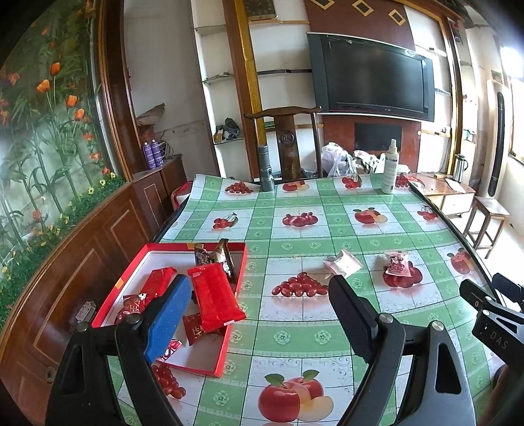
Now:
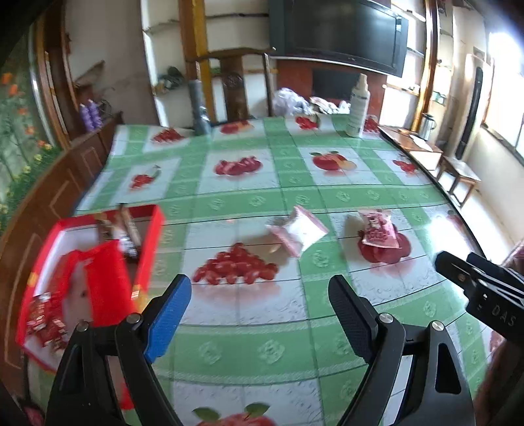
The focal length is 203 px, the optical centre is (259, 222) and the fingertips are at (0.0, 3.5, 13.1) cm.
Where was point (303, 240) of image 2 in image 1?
[346, 271]
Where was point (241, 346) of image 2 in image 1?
[303, 334]
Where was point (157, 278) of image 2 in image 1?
[246, 292]
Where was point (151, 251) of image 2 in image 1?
[242, 274]
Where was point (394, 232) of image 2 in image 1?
[408, 266]
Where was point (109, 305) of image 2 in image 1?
[219, 305]
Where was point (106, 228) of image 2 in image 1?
[207, 254]
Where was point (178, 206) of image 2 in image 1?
[258, 246]
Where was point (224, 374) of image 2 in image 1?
[290, 351]
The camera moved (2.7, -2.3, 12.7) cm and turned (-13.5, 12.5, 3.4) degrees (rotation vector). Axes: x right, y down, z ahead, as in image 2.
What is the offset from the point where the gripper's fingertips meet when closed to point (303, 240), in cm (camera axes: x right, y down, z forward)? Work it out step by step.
Match in image 1: (346, 271)
Lens distortion: too large to triangulate
Depth by eye ~ 22.3 cm
Right of the camera = (x - centre x) * depth / focal length = (303 - 259) * 22.3 / 203 = 4.8 cm
Down from the camera = (y - centre y) * depth / focal length = (240 - 222) * 22.3 / 203 = 2.0 cm
From the fingertips = (right, down, depth) - fingertips = (4.8, 2.0, 22.3) - (0.0, 3.5, 13.1) = (4.8, -1.5, 9.2) cm
Between the fingers? no
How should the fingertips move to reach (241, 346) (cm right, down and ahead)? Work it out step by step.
Match in image 1: (303, 334)
Lens distortion: large, but it has little effect on this depth
Corrected for the turn = (303, 334) rotated by (13.5, -12.5, -3.4) degrees = (260, 275)
Shift in y = 275 - 346 = -71 px
Pixels from centre = 275 - 222 = 53 px
Depth = (focal length * move down - pixels from centre * move ahead) / shift = (203 * (-2.3) - 53 * 12.7) / (-71) = (-466.9 - 673.1) / (-71) = -1140 / (-71) = 16.1 cm
Right of the camera ~ -1.7 cm
Down from the camera ~ 11.5 cm
From the fingertips = (right, down, depth) - fingertips = (-1.7, 11.5, 16.1) - (0.0, 3.5, 13.1) = (-1.7, 8.0, 3.0) cm
Between the fingers? no
